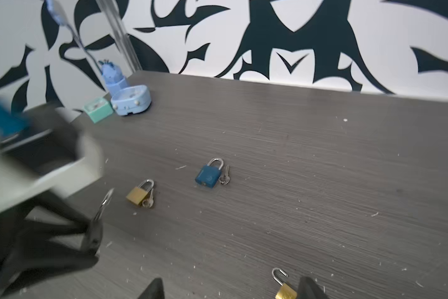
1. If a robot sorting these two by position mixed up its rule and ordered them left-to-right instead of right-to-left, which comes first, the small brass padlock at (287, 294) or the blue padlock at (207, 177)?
the blue padlock
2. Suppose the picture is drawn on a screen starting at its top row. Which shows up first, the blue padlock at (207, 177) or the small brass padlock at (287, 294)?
the blue padlock
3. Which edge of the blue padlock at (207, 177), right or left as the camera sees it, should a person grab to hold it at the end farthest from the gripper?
left
